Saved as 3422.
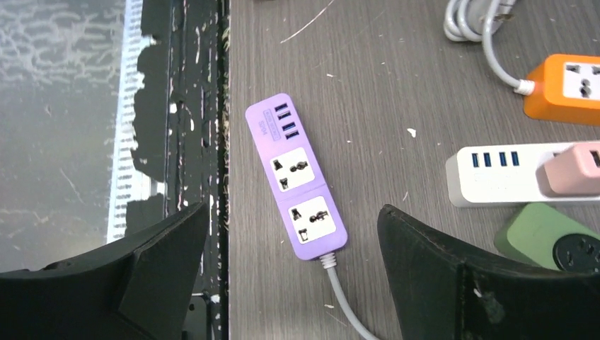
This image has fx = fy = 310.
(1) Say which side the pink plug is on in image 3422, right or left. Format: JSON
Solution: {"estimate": "right"}
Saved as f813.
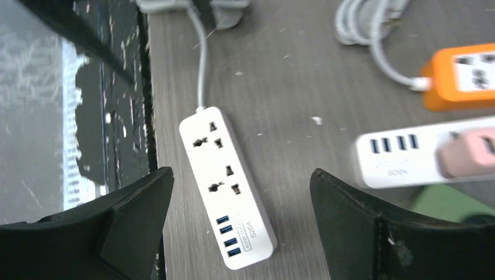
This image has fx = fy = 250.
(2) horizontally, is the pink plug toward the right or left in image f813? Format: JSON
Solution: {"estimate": "right"}
